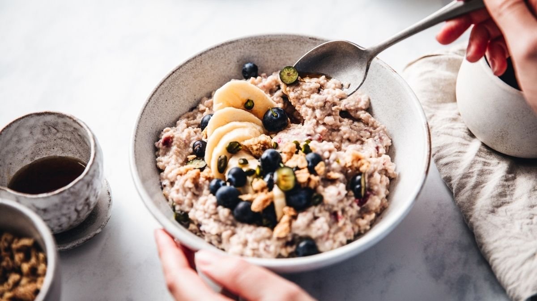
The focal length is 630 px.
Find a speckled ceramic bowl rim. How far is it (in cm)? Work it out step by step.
Pixel: (308, 260)
Edges: (131, 174), (417, 193)
Apparent size = √((417 − 131)² + (193 − 174)²) = 287 px
Physical size ≈ 14.0 cm
Distance from the camera = focal length × physical size ÷ apparent size = 630 × 14.0 ÷ 287 = 30.7 cm
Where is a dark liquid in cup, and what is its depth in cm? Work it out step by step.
Pixel: (46, 174)
Edges: (7, 185), (85, 164)
Apparent size = √((85 − 7)² + (185 − 164)²) = 81 px
Physical size ≈ 4.5 cm
Distance from the camera = focal length × physical size ÷ apparent size = 630 × 4.5 ÷ 81 = 35.0 cm
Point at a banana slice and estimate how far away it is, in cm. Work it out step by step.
Pixel: (240, 97)
Edges: (214, 93), (275, 103)
Apparent size = √((275 − 214)² + (103 − 93)²) = 62 px
Physical size ≈ 3.6 cm
Distance from the camera = focal length × physical size ÷ apparent size = 630 × 3.6 ÷ 62 = 36.6 cm
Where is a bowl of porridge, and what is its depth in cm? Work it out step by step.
Pixel: (279, 155)
Edges: (132, 142), (427, 168)
Apparent size = √((427 − 132)² + (168 − 142)²) = 296 px
Physical size ≈ 16.2 cm
Distance from the camera = focal length × physical size ÷ apparent size = 630 × 16.2 ÷ 296 = 34.5 cm
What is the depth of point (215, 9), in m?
0.49
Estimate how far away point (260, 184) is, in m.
0.33
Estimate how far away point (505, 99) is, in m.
0.35
